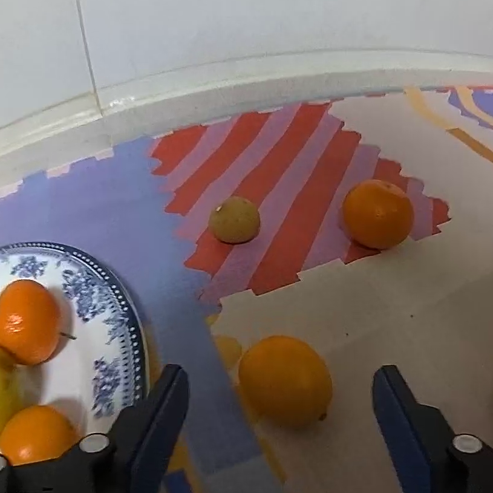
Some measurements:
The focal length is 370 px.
farther item, the blue-and-white plate vs the orange: blue-and-white plate
the small yellow-green fruit width, estimated (centimetres): 2.9
the orange breadth (centimetres): 3.8
